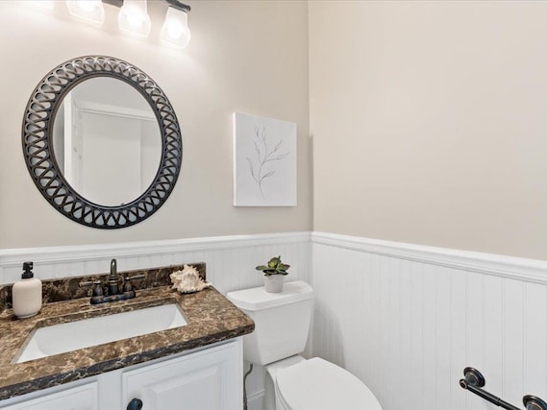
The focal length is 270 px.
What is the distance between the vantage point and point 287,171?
5.55ft

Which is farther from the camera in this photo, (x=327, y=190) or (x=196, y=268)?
(x=327, y=190)

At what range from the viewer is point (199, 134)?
1.39 m

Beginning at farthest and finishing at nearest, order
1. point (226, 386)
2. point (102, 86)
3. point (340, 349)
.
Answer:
point (340, 349), point (102, 86), point (226, 386)

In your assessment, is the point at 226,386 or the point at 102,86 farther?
the point at 102,86

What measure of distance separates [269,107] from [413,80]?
0.76 meters

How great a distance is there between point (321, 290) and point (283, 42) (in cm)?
158

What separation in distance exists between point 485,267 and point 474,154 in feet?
1.36

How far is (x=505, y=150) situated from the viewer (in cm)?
97

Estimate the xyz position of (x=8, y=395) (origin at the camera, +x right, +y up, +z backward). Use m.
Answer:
(-0.58, -0.41, -0.56)

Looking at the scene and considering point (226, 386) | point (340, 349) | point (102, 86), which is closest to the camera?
point (226, 386)

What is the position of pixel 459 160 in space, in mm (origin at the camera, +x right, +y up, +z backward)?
(717, 171, -1079)

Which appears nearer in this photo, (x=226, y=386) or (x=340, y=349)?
(x=226, y=386)

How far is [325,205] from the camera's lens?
5.57 feet

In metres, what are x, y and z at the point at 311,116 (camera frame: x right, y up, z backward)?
(0.25, 0.58, -1.79)

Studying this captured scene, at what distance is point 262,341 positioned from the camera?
1.31m

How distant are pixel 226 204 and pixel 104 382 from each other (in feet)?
3.09

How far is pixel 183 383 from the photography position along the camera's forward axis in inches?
30.6

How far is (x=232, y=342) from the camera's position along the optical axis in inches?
34.3

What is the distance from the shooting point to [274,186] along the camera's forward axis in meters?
1.63

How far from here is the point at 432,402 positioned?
1.15 meters

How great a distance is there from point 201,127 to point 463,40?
46.1 inches

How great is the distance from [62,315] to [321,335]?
1.37 meters
